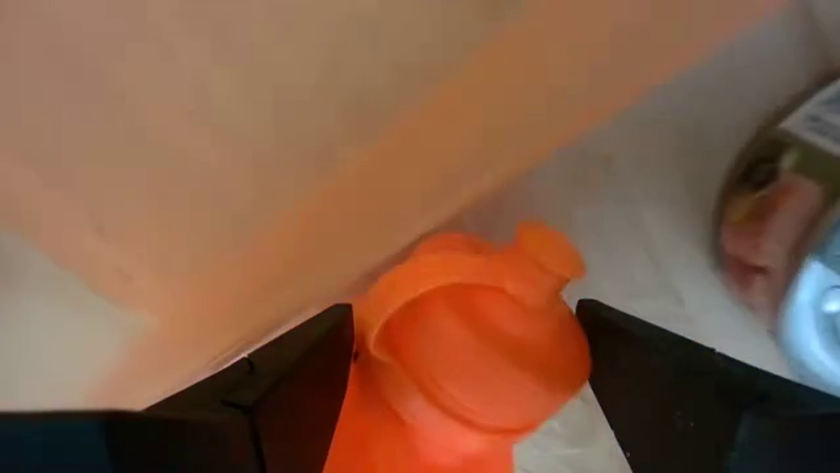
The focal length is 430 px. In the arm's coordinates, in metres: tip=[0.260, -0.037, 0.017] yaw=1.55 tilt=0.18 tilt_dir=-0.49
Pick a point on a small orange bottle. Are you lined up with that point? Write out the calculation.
Small orange bottle: pixel (471, 355)
Going straight down, the gripper lands at: (462, 315)
Error right in the image ≈ 0.002 m
Error up in the image ≈ 0.003 m
Image right, in the arm's axes = (cos(yaw), sin(yaw)) = (cos(1.55), sin(1.55)) = (0.021, 1.000)
Image up, in the arm's axes = (-sin(yaw), cos(yaw)) = (-1.000, 0.021)
Move = error right · image right + error up · image up = 0.002 · (0.021, 1.000) + 0.003 · (-1.000, 0.021) = (-0.003, 0.002) m
Goal = tip + move = (0.260, -0.037) + (-0.003, 0.002) = (0.257, -0.035) m
Distance to move = √((-0.003)² + 0.002²) = 0.004 m
Lined up (within 0.02 m)? 0.004 < 0.02, so yes
